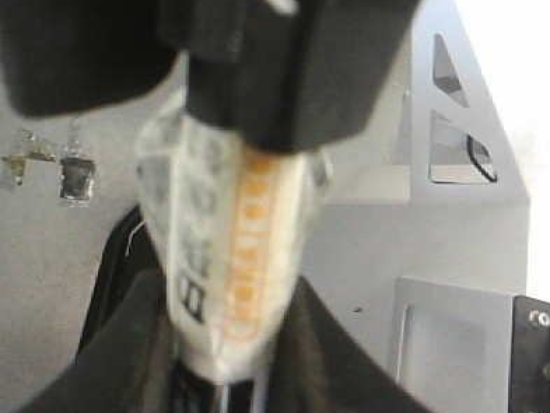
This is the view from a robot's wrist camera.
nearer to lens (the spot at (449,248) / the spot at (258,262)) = spot at (258,262)
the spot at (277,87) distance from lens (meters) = 0.072
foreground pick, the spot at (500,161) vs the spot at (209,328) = spot at (209,328)
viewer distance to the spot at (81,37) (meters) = 0.063
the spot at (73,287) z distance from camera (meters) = 1.019
